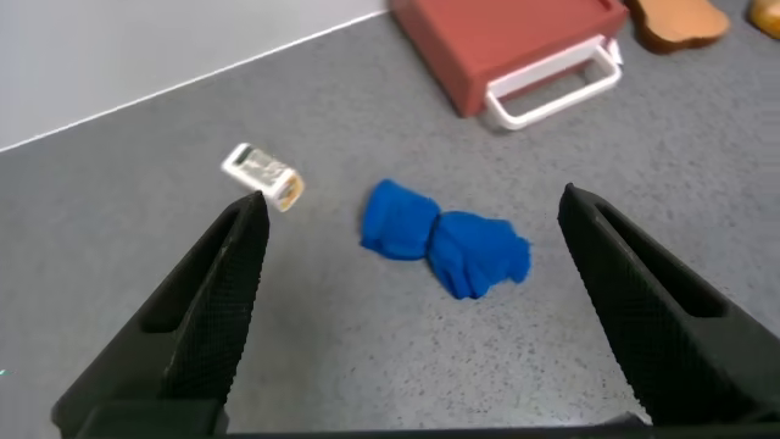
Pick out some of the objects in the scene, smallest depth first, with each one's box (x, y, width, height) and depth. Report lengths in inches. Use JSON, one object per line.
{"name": "blue cloth", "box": [361, 179, 169, 120], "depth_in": 14.4}
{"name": "small white box", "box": [222, 143, 83, 69], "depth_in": 16.5}
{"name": "red box with handle", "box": [391, 0, 237, 117], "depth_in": 16.8}

